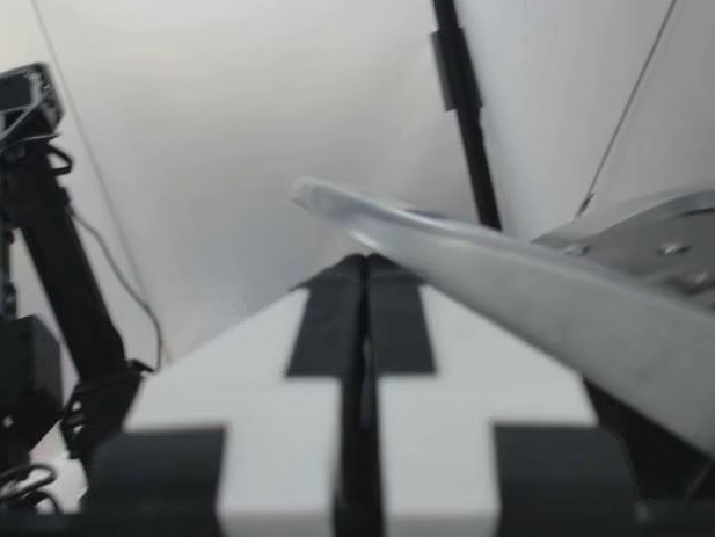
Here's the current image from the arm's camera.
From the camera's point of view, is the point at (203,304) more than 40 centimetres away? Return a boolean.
True
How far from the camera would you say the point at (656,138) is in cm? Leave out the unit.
59.6
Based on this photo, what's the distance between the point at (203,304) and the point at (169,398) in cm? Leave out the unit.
90.2
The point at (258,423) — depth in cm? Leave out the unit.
6.7
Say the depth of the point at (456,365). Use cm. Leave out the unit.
7.6
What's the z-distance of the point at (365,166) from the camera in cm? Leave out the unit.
89.2
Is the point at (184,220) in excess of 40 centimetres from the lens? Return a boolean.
True
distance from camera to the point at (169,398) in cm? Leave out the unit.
7.1
